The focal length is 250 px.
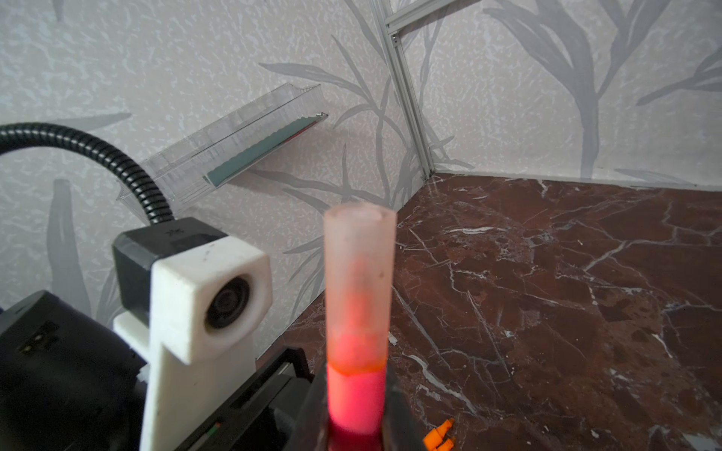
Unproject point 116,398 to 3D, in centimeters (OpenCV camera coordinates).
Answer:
(-11.7, 7.9, 12.6)

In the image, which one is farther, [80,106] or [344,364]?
[80,106]

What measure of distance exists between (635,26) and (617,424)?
0.509 metres

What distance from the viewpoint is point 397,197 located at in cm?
78.8

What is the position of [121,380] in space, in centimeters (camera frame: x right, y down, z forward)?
(-11.7, 7.3, 12.9)

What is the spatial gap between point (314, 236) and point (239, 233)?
0.181 m

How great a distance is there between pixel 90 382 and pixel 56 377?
1.3 centimetres

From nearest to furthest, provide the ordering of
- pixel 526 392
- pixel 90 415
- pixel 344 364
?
pixel 344 364
pixel 90 415
pixel 526 392

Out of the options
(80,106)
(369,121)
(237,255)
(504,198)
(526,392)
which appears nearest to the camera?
(237,255)

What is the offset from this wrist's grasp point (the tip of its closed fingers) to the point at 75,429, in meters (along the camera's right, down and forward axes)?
(-0.123, 0.034, 0.019)

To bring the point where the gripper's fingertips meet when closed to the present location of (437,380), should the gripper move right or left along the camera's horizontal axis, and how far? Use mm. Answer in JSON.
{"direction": "right", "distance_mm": 29}

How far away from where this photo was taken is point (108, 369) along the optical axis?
0.413 feet

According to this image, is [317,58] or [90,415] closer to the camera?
[90,415]

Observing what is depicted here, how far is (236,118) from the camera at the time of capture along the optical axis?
0.490 m

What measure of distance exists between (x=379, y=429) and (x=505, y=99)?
2.208 feet

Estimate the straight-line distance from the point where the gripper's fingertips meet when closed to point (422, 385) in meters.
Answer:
0.343

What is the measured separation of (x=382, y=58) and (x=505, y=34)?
0.931 ft

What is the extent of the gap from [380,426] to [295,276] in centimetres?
60.5

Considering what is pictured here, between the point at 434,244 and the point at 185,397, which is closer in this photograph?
the point at 185,397

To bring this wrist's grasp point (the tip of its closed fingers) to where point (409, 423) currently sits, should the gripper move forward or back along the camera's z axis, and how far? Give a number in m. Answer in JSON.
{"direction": "back", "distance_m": 0.030}

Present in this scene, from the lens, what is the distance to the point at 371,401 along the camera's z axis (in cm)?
6.3

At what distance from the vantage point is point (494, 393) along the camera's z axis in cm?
33.1

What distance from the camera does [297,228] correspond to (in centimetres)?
62.4

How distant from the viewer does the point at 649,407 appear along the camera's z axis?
0.874ft

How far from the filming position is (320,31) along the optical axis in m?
0.558

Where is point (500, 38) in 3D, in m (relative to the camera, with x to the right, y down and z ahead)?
(0.294, -0.351, 0.502)

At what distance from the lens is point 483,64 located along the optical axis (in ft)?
1.807
